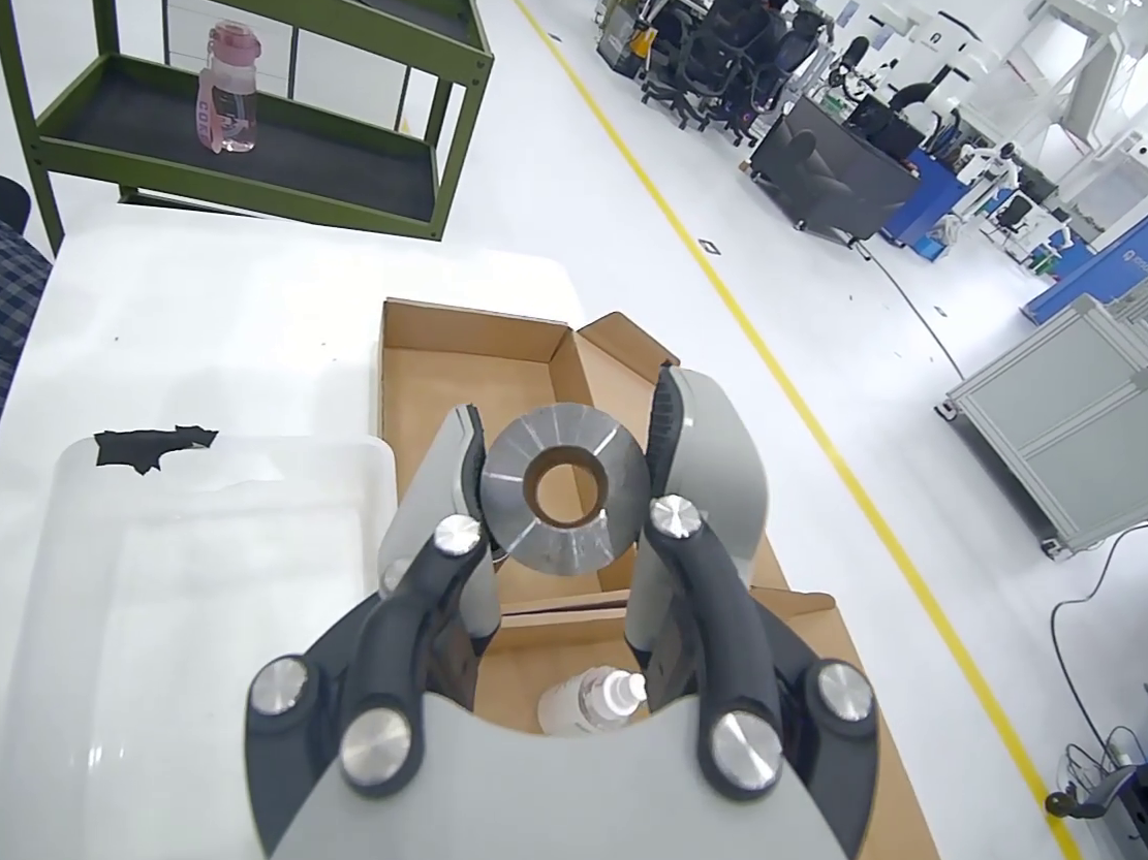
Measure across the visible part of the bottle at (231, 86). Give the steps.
Real span ≈ 9.5 cm
Edges: (198, 85), (255, 88)
Span in pixels = √((255 − 198)² + (88 − 85)²) = 57 px
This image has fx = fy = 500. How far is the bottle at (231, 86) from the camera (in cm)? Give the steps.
Depth = focal length × real span ÷ span in pixels = 500 × 9.5 ÷ 57 = 83.3 cm
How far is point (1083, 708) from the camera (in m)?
1.603
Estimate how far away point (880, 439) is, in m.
2.114
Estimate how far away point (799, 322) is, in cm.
245.7
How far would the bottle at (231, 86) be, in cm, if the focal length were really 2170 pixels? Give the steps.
Depth = focal length × real span ÷ span in pixels = 2170 × 9.5 ÷ 57 = 361.7 cm
